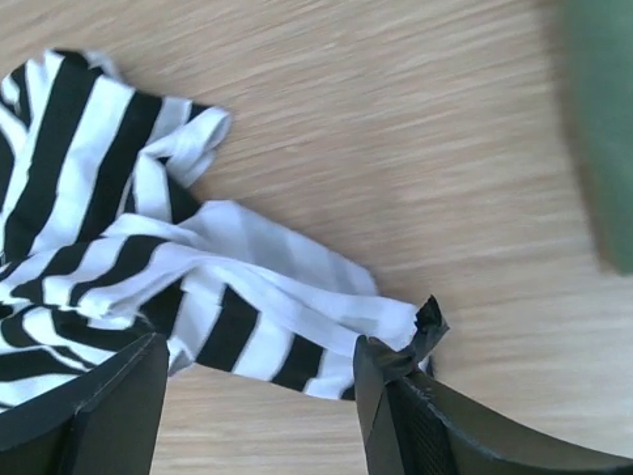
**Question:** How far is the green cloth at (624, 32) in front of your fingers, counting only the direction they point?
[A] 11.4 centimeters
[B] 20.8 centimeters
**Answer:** A

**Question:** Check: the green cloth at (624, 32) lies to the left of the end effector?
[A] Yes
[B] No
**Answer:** B

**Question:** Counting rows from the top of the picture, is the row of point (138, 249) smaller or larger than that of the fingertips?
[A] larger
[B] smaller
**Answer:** B

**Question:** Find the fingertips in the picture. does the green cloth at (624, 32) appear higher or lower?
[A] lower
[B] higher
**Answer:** B

